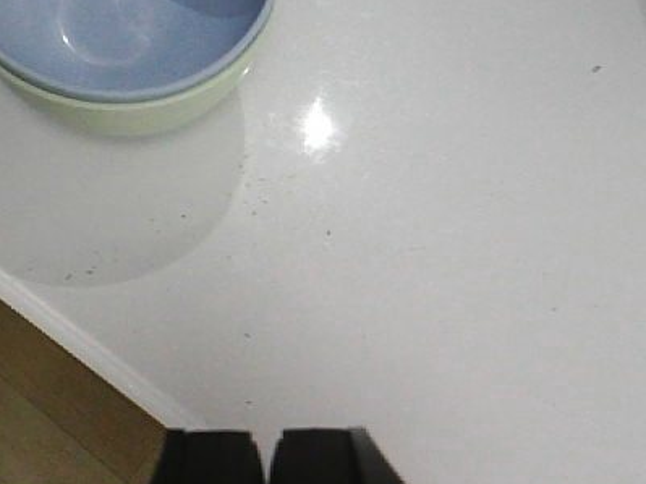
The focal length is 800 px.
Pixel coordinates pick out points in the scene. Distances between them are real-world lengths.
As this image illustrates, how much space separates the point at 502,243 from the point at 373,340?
7.8 cm

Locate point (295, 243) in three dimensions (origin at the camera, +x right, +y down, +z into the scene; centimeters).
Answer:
(-1.2, 0.1, 35.6)

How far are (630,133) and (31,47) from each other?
28.4cm

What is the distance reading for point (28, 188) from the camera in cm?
34.8

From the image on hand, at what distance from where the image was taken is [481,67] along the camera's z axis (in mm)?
411

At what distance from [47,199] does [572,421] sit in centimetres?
24.4

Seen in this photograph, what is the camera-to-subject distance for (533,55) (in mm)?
419

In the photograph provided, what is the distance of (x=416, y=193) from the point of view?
14.79 inches

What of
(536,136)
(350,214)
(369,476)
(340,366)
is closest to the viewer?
(369,476)

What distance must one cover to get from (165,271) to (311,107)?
10.9cm

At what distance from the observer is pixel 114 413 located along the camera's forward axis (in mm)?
1151

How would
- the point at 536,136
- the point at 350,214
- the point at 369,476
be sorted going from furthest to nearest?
the point at 536,136, the point at 350,214, the point at 369,476

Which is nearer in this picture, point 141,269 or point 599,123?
point 141,269

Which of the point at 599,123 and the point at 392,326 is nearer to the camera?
the point at 392,326

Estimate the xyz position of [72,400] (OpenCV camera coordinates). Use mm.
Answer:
(-371, 235, 1147)

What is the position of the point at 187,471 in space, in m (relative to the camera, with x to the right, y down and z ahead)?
(-0.017, 0.029, 0.098)

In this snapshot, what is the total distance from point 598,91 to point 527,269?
10.8cm

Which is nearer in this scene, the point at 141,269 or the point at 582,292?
the point at 141,269

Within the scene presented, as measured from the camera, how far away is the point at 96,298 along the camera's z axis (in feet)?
1.09

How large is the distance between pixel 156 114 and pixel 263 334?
10.1 cm

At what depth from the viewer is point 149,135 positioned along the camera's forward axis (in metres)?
0.34

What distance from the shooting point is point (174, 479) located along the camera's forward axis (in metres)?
0.10

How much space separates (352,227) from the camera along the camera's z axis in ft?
1.19
